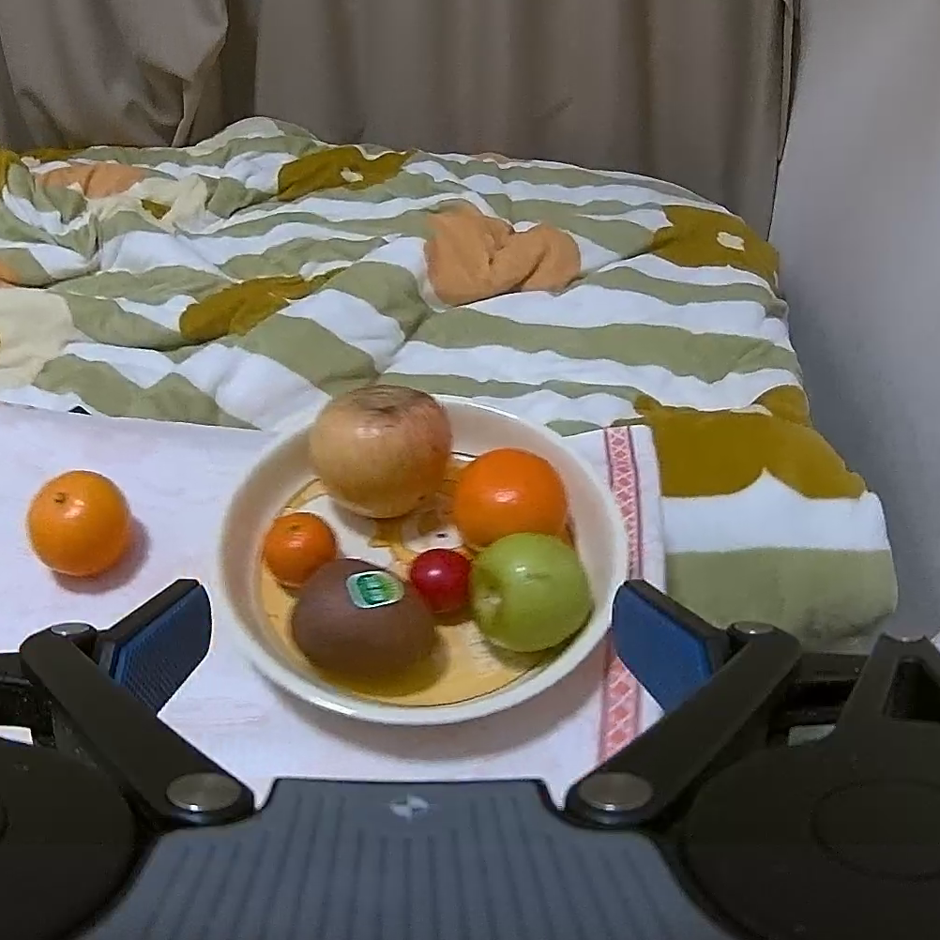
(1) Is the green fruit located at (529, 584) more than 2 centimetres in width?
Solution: Yes
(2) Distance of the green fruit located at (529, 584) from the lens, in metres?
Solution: 0.282 metres
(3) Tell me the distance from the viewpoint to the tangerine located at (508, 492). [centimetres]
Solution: 32.9 centimetres
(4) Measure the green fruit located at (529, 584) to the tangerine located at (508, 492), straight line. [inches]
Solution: 2.3 inches
